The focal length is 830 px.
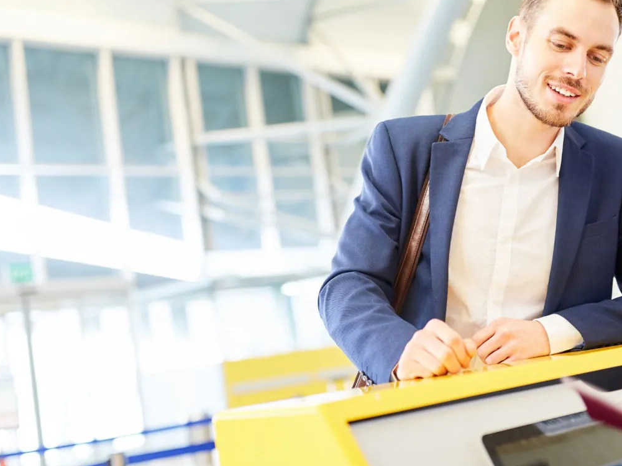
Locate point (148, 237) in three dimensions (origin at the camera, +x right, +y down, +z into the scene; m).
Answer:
(-2.33, 0.07, 12.20)

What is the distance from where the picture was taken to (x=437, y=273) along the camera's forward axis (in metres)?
1.85

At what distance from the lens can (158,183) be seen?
1250 centimetres

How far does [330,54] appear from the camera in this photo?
46.0ft

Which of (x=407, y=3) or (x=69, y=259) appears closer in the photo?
(x=69, y=259)

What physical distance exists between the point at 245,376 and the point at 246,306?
289 centimetres

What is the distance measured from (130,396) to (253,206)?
128 inches

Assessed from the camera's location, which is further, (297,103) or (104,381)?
(297,103)

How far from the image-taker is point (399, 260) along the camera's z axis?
1.93m

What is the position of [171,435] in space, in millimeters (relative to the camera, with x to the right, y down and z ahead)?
(-2015, 2956, 12402)

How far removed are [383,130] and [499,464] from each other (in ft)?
3.57

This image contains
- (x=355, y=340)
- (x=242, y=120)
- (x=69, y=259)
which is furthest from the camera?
(x=242, y=120)

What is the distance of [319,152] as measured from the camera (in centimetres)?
1390

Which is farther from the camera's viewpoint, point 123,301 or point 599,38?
point 123,301

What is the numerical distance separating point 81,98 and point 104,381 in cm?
397

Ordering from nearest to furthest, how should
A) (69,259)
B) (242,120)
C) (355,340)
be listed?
1. (355,340)
2. (69,259)
3. (242,120)

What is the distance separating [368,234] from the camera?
6.20 feet

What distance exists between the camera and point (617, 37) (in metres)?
1.78

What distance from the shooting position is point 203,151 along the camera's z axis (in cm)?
1291

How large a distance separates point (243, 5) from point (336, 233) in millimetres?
3891

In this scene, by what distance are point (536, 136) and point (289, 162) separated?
12.0 meters

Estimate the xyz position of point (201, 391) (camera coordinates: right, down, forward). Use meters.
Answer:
(-1.57, 2.28, 12.24)

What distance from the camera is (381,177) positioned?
6.35 ft
